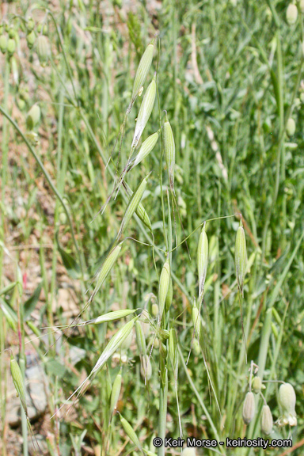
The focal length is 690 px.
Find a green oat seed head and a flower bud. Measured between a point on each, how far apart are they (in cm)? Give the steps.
Green oat seed head: at (202, 260), depth ≈ 22.5 cm
Flower bud: at (43, 50), depth ≈ 32.6 cm
Offset in the image plane ≈ 11.6 cm
Depth offset = 32.6 - 22.5 = 10.1 cm
Distance = sqrt(offset in the image plane^2 + depth offset^2) = sqrt(11.6^2 + 10.1^2) = 15.4 cm
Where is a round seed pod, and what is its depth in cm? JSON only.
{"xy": [287, 399], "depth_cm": 26.5}
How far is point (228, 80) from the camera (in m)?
0.443
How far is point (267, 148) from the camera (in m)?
0.400
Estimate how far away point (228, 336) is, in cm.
34.1
